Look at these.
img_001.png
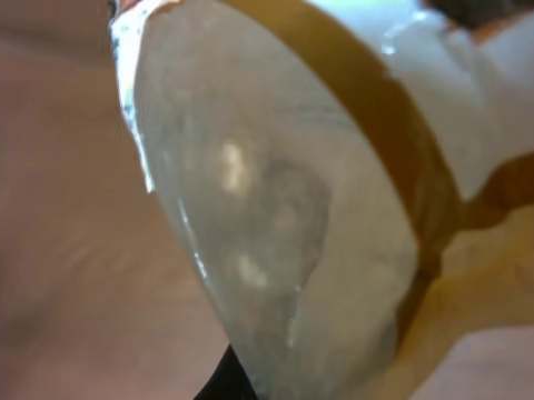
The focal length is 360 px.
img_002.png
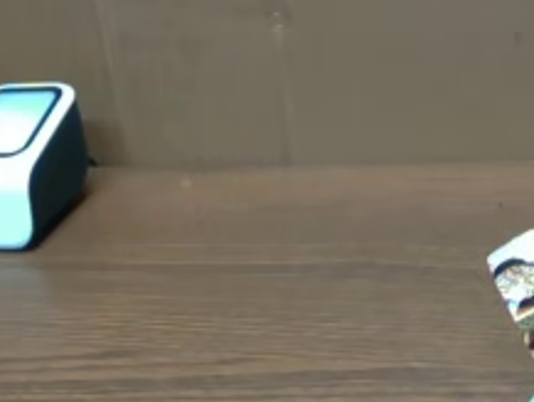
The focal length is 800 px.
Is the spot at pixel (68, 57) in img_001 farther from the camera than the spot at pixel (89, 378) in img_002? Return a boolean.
True
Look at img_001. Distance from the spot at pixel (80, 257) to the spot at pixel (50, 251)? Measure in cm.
4.2
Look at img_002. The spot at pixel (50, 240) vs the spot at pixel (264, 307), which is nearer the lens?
spot at pixel (264, 307)
